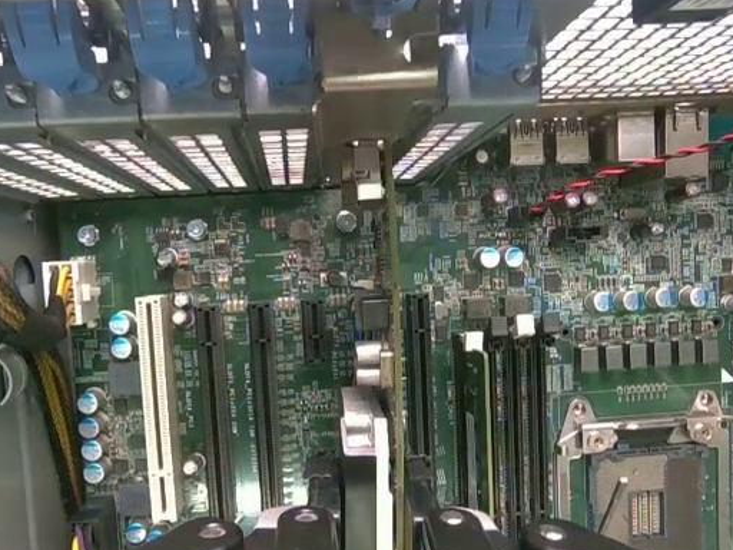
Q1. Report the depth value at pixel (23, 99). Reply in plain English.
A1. Somewhere near 10.7 cm.

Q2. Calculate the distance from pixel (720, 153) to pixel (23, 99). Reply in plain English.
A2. My estimate is 25.4 cm.

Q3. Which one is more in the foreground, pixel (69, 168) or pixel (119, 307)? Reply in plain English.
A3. Looks like pixel (69, 168).

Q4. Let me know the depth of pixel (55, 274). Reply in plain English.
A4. Approximately 18.5 cm.

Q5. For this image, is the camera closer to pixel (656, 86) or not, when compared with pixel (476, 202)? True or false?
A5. True

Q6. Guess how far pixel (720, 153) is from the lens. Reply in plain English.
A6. Somewhere near 24.3 cm.

